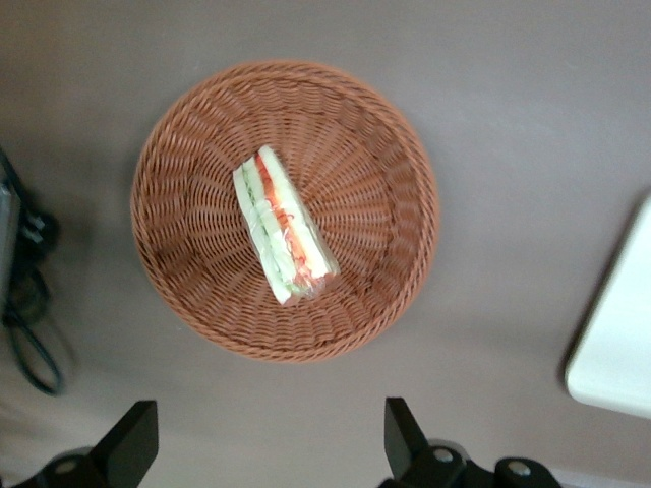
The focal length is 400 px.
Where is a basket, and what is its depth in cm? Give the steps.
Pixel: (386, 183)
Endpoints: (198, 86), (374, 336)
Size in pixels = √((374 − 198)² + (336 − 86)²) = 306 px
True size ≈ 29.2 cm
Distance = focal length × true size / size in pixels = 400 × 29.2 / 306 = 38.2 cm
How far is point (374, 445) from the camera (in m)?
0.50
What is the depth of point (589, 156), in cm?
41.0
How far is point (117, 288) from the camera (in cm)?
45.2
